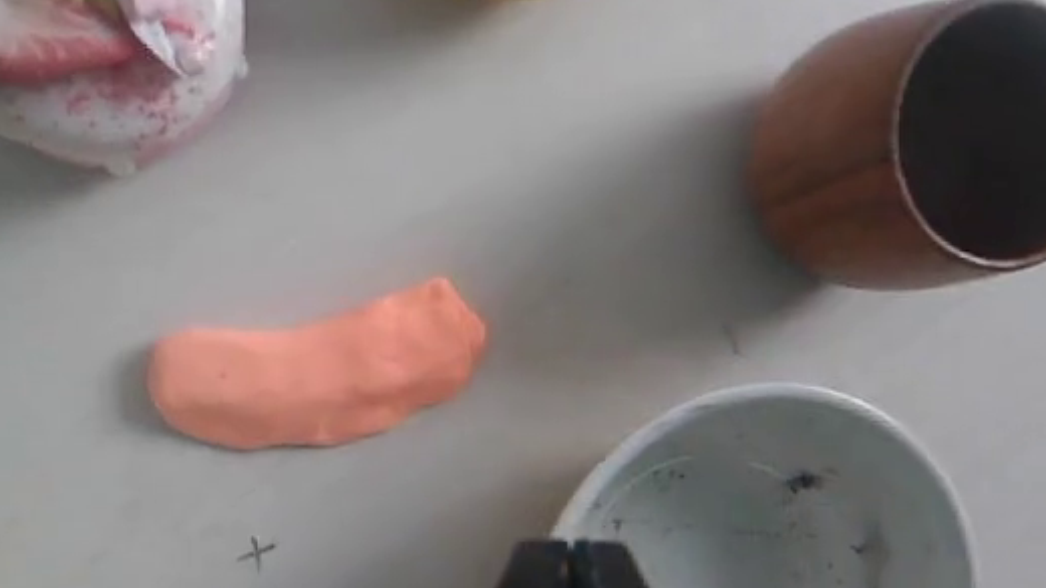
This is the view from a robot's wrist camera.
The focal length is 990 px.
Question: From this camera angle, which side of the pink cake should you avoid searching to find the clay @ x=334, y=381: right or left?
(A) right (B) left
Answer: B

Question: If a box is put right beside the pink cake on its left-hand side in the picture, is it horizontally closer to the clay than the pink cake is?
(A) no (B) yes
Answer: A

